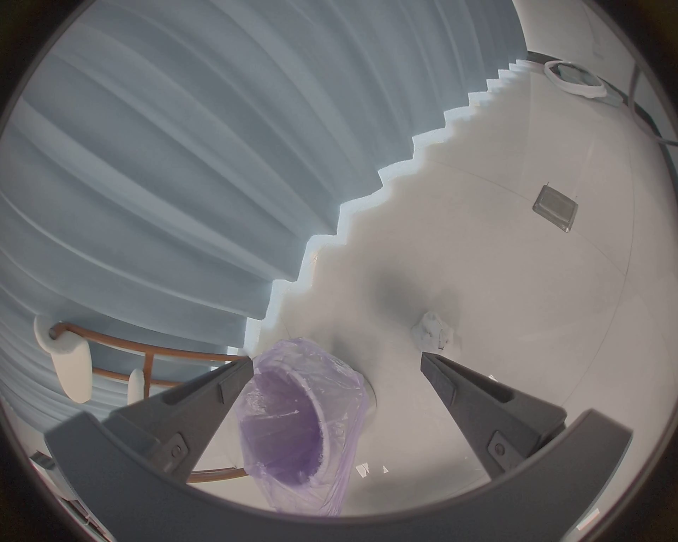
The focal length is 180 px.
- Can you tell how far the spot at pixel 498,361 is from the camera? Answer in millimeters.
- Around 274 millimeters.
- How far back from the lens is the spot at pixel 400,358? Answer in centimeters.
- Around 39.8 centimeters.
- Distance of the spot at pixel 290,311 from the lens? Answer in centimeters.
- Around 64.5 centimeters.
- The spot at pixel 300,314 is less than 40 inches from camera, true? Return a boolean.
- True
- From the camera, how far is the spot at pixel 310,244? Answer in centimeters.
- Around 68.9 centimeters.
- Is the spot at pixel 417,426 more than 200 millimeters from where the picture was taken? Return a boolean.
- True
